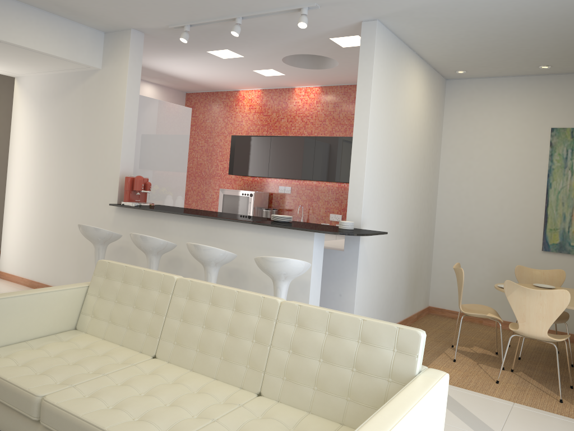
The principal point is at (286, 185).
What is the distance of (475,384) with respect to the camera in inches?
167

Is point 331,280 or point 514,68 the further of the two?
point 514,68

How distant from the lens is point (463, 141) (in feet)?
21.7

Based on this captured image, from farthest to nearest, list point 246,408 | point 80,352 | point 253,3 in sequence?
point 253,3 > point 80,352 > point 246,408

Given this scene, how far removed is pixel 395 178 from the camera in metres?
5.35

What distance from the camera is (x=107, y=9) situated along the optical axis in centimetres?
503

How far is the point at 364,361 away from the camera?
2.37 metres

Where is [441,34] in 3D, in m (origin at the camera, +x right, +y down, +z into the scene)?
(1.55, -1.52, 4.97)

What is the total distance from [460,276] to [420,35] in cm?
245

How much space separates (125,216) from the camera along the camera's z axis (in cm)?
550

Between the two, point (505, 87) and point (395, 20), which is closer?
point (395, 20)

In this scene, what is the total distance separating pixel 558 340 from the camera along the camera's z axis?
4091 millimetres

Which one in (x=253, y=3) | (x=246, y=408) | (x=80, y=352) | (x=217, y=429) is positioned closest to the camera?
(x=217, y=429)

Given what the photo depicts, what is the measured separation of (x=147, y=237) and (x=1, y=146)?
5.38 metres

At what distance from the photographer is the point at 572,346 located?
568 cm

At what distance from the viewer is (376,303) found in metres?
5.12

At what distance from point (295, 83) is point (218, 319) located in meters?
5.54

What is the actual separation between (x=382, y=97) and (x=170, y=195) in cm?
310

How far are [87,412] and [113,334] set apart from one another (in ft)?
3.24

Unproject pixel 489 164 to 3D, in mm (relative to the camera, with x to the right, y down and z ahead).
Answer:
(2619, -278, 6431)

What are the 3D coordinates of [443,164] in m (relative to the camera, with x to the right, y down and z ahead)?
(2.12, -0.29, 6.75)

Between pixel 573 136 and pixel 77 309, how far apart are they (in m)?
5.65
